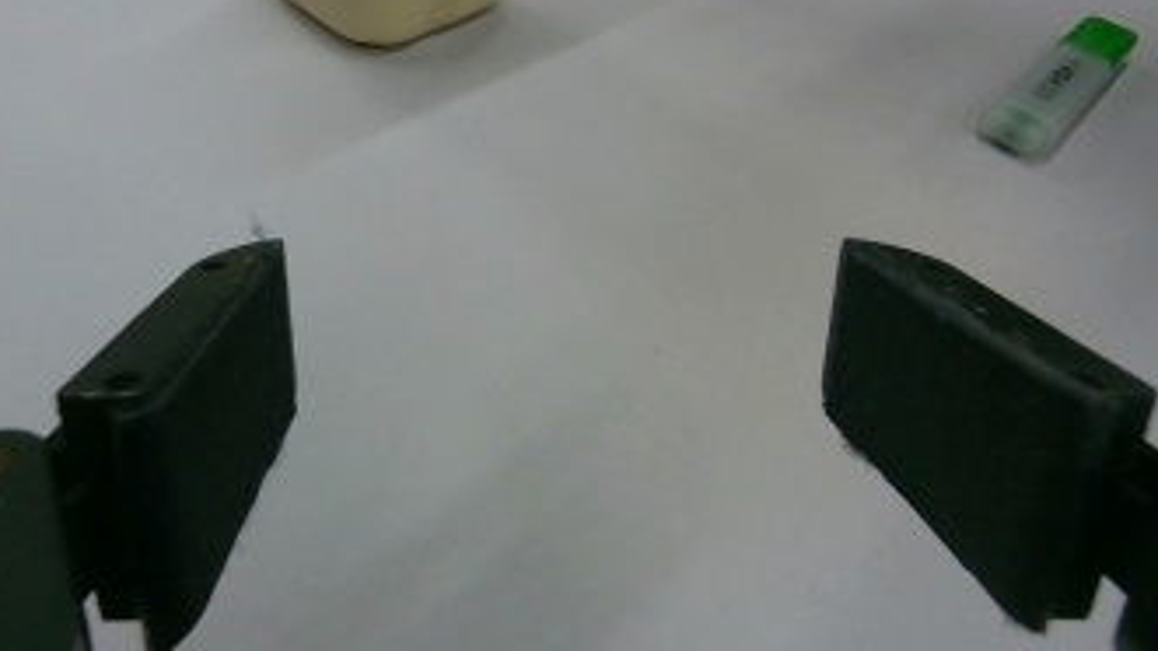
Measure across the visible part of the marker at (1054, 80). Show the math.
Real size ≈ 2.7 cm
Edges: (1036, 62), (1085, 111)
Size in pixels = √((1085 - 1036)² + (111 - 62)²) = 69 px
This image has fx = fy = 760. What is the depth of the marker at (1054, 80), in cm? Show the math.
Depth = focal length × real size / size in pixels = 760 × 2.7 / 69 = 29.7 cm
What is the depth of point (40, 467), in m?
0.062
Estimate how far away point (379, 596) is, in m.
0.152
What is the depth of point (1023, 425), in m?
0.071
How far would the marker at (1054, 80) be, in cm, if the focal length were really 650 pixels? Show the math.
Depth = focal length × real size / size in pixels = 650 × 2.7 / 69 = 25.4 cm
